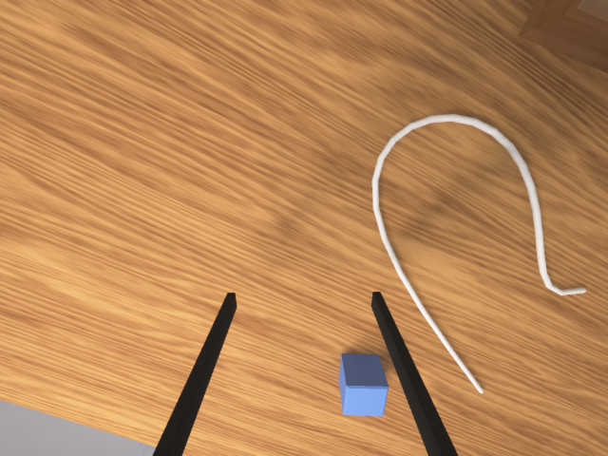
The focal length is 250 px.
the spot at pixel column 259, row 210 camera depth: 0.170 m.
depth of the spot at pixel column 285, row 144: 0.156 m.
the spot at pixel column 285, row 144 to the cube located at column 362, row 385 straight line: 0.179 m.
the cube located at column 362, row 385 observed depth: 0.185 m.
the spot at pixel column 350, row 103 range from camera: 0.147 m.
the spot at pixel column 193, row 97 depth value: 0.147 m.
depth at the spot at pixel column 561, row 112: 0.148 m.
